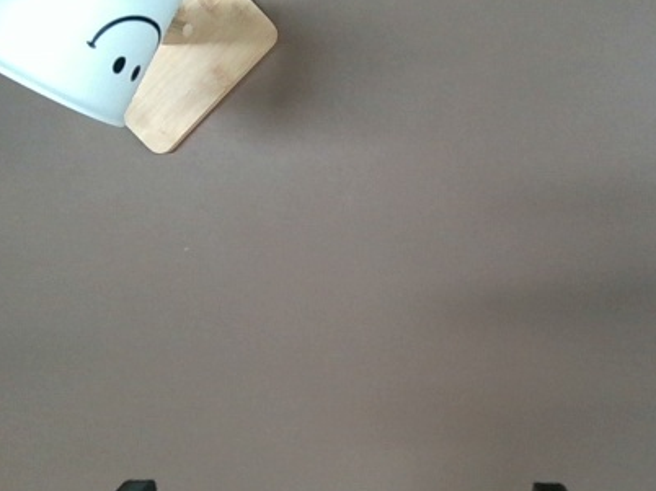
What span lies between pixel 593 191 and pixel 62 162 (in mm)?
499

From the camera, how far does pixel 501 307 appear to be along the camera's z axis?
591mm

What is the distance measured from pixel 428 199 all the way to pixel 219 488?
0.37 m

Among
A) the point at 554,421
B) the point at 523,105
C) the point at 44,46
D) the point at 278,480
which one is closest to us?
the point at 44,46

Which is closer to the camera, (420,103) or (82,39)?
(82,39)

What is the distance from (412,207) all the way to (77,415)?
1.327ft

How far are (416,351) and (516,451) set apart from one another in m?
0.14

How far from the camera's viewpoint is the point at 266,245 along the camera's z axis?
0.61 metres

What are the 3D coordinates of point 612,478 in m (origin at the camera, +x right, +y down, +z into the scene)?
(0.287, 0.235, 0.602)

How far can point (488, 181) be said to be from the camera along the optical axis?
0.58 m

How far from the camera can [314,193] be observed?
0.60 metres

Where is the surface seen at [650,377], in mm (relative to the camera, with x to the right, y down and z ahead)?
(313, 128, 582)

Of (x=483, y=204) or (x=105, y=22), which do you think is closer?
(x=105, y=22)

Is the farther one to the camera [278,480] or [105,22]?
[278,480]

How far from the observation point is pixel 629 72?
54.5cm

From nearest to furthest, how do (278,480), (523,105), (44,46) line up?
(44,46) < (523,105) < (278,480)

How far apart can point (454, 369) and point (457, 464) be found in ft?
0.33

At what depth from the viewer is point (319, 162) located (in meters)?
0.59

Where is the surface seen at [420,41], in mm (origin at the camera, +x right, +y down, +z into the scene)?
(83, -181, 566)

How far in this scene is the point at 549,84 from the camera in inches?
21.88

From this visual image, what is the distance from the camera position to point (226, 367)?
63.8 cm

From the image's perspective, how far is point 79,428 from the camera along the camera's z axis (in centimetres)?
66.9
